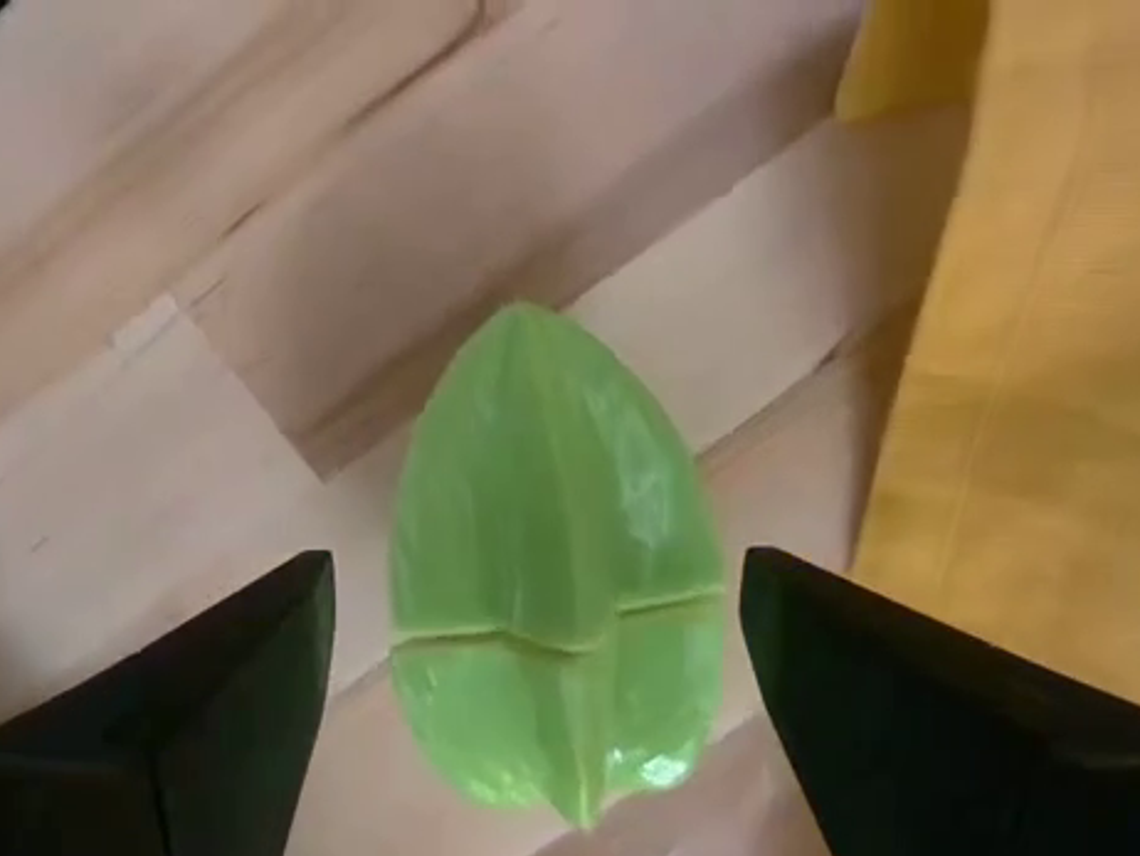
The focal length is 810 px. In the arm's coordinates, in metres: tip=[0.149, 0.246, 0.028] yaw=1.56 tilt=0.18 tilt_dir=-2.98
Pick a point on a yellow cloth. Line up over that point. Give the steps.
Yellow cloth: at (1057, 526)
Going straight down, the gripper lands at: (543, 579)
Offset right in the picture ≈ 0.085 m
Offset up in the picture ≈ 0.003 m
Picture right, in the arm's axes = (cos(yaw), sin(yaw)) = (cos(1.56), sin(1.56)) = (0.011, 1.000)
Picture up, in the arm's axes = (-sin(yaw), cos(yaw)) = (-1.000, 0.011)
Move = offset right · picture right + offset up · picture up = 0.085 · (0.011, 1.000) + 0.003 · (-1.000, 0.011) = (-0.002, 0.085) m
Goal = tip + move = (0.149, 0.246) + (-0.002, 0.085) = (0.147, 0.331) m
Length of the move = √((-0.002)² + 0.085²) = 0.085 m
Already lined up (within 0.02 m)? 0.085 ≥ 0.02, so no
